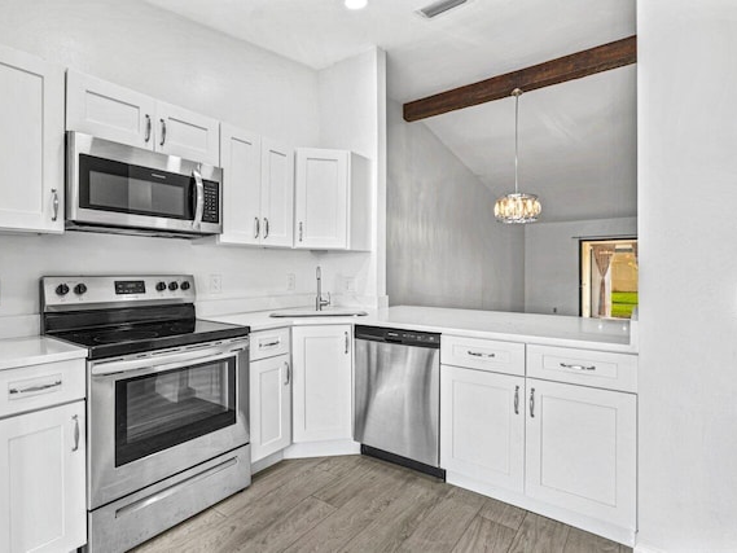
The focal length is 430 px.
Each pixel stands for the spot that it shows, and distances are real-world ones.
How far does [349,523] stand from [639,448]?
1.36 meters

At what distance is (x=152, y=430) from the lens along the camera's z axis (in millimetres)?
1961

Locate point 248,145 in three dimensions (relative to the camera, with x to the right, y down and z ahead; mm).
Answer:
(-756, -825, 2713)

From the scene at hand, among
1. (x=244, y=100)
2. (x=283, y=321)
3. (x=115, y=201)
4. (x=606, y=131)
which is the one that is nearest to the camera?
(x=115, y=201)

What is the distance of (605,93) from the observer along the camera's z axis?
163 inches

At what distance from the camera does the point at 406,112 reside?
173 inches

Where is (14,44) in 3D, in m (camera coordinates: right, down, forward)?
(-1.68, -1.10, 2.07)

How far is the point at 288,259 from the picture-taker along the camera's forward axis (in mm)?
3342

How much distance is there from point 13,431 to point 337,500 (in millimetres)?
1458

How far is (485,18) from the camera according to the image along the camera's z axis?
114 inches

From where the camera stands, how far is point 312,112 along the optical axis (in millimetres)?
3621

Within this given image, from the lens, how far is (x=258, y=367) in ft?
8.09

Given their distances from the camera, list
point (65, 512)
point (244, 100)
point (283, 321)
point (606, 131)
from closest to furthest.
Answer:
1. point (65, 512)
2. point (283, 321)
3. point (244, 100)
4. point (606, 131)

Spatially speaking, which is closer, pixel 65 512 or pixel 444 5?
pixel 65 512

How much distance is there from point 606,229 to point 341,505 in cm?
672

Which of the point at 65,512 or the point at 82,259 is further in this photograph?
the point at 82,259

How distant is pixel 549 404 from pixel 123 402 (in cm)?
193

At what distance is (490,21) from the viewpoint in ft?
9.60

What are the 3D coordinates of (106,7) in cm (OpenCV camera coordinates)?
(-144, -149, 240)

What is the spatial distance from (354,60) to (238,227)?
174cm

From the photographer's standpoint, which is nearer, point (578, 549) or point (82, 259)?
point (578, 549)

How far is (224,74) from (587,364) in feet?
9.54

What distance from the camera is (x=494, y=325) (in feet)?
8.00
